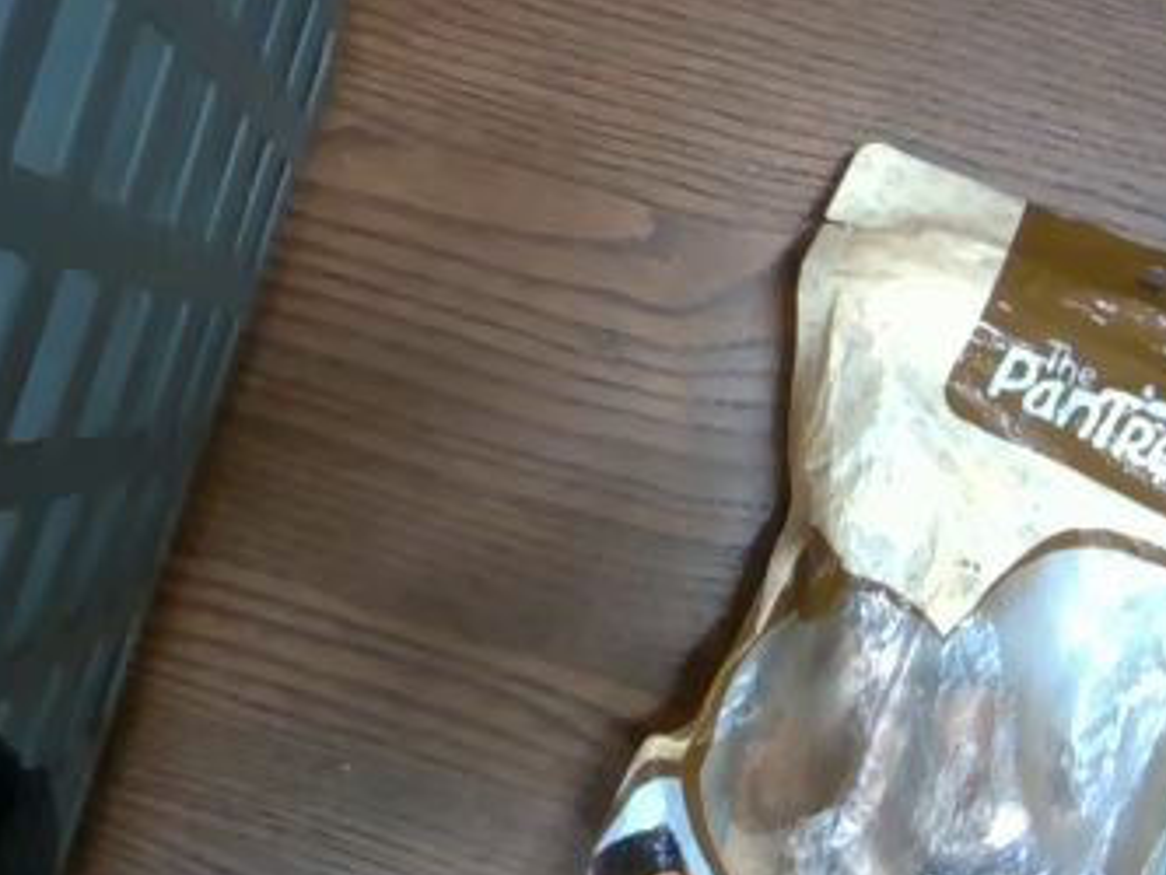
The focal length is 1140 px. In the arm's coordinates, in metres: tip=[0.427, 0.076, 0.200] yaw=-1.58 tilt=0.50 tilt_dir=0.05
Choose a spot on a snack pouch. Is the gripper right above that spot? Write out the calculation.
Snack pouch: at (1139, 453)
Where the gripper would land: (598, 563)
Gap right in the picture ≈ 0.124 m
Gap up in the picture ≈ 0.031 m
Picture right, in the arm's axes = (cos(yaw), sin(yaw)) = (cos(-1.58), sin(-1.58)) = (-0.009, -1.000)
Picture up, in the arm's axes = (-sin(yaw), cos(yaw)) = (1.000, -0.009)
Move = gap right · picture right + gap up · picture up = 0.124 · (-0.009, -1.000) + 0.031 · (1.000, -0.009) = (0.030, -0.124) m
New position = tip + move = (0.427, 0.076) + (0.030, -0.124) = (0.457, -0.048) m
Distance to move = √(0.030² + (-0.124)²) = 0.128 m
Lined up (within 0.02 m)? 0.128 ≥ 0.02, so no
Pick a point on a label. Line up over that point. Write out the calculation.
Label: at (1129, 355)
Where the gripper would land: (598, 563)
Gap right in the picture ≈ 0.123 m
Gap up in the picture ≈ 0.054 m
Picture right, in the arm's axes = (cos(yaw), sin(yaw)) = (cos(-1.58), sin(-1.58)) = (-0.009, -1.000)
Picture up, in the arm's axes = (-sin(yaw), cos(yaw)) = (1.000, -0.009)
Move = gap right · picture right + gap up · picture up = 0.123 · (-0.009, -1.000) + 0.054 · (1.000, -0.009) = (0.053, -0.123) m
New position = tip + move = (0.427, 0.076) + (0.053, -0.123) = (0.480, -0.047) m
Distance to move = √(0.053² + (-0.123)²) = 0.134 m
Lined up before moving (within 0.02 m)? 0.134 ≥ 0.02, so no
